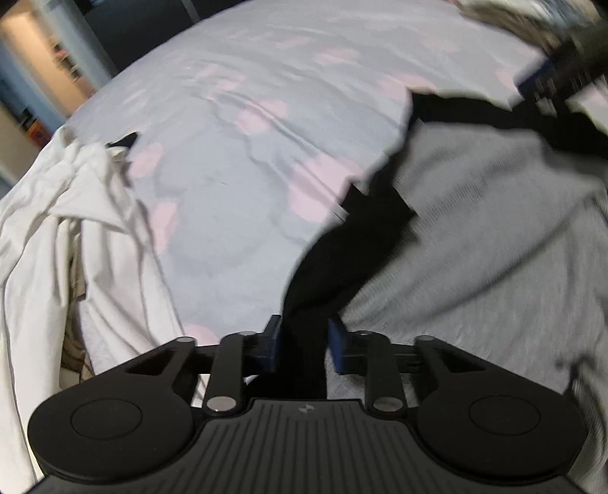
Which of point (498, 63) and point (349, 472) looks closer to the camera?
point (349, 472)

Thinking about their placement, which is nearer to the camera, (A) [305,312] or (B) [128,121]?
(A) [305,312]

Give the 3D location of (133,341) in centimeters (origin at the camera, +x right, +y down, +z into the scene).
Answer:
(-12.3, 6.2, 16.6)

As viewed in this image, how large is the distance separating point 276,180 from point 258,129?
0.296ft

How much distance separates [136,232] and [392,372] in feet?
0.817

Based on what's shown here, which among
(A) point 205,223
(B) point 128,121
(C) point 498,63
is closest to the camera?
(A) point 205,223

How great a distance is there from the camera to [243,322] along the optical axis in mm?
189

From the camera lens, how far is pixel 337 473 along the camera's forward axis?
4.0 cm

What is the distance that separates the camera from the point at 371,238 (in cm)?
17.4

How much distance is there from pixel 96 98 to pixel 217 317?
129.4 cm

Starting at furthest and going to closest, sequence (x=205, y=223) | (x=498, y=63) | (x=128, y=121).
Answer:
(x=128, y=121)
(x=498, y=63)
(x=205, y=223)

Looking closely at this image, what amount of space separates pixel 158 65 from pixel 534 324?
105.9cm

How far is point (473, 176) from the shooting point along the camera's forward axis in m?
0.193

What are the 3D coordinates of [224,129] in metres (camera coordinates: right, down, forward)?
(-0.101, -0.151, 0.312)

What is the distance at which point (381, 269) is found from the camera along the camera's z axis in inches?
6.88

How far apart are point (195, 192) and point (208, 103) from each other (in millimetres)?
196

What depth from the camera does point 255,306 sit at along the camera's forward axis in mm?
192

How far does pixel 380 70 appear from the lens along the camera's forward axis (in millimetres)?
306

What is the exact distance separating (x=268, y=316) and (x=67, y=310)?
0.563 ft

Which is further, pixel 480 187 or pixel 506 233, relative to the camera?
pixel 480 187

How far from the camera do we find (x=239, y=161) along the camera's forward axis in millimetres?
270

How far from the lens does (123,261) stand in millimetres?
211

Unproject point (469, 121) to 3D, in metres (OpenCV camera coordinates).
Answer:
(0.158, -0.129, 0.221)
